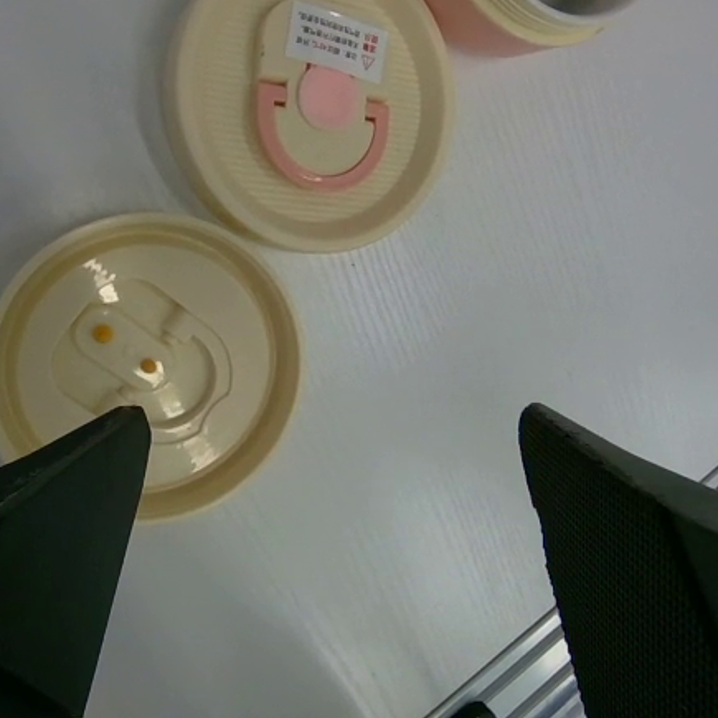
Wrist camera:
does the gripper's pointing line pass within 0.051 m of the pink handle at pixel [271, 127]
yes
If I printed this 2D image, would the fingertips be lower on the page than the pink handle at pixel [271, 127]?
yes
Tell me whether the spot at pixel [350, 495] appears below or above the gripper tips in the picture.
below
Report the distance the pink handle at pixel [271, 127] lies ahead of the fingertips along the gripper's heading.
roughly 12.9 cm
